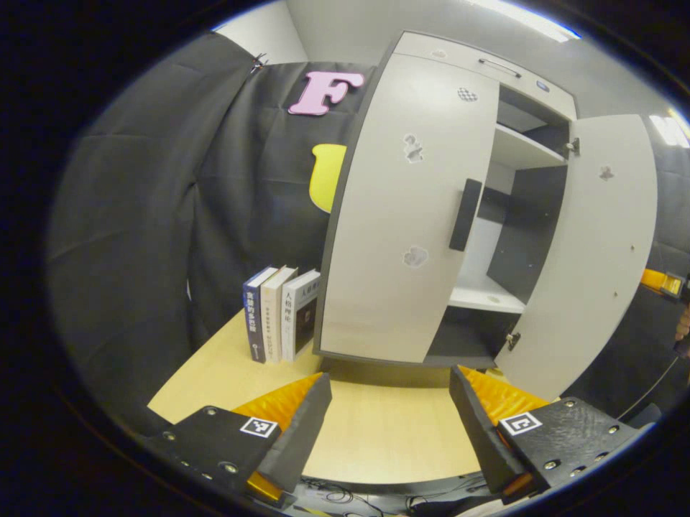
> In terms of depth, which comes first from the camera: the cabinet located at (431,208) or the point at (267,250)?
The cabinet located at (431,208)
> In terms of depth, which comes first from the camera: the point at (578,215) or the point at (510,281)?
The point at (578,215)
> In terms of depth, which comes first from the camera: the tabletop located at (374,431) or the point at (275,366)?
The tabletop located at (374,431)
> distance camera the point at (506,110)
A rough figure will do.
415mm
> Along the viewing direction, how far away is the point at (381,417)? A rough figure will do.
413mm
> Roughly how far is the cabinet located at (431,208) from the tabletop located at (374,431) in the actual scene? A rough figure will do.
552mm
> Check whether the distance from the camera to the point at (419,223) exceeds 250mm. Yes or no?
Yes
